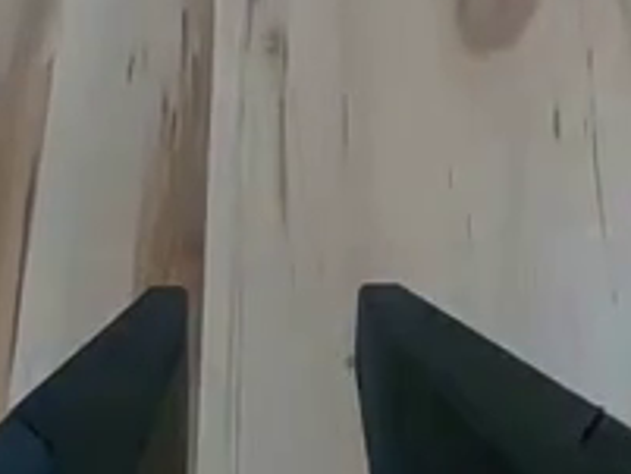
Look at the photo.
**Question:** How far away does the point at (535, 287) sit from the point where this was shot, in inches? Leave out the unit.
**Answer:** 7.5

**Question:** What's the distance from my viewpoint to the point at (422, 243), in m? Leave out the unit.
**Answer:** 0.200

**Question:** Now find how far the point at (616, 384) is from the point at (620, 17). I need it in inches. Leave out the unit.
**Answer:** 3.0

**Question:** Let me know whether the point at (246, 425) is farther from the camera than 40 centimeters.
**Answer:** No.

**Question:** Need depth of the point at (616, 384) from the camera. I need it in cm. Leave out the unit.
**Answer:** 17.8

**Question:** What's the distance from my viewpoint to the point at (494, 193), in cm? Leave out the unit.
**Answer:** 20.0

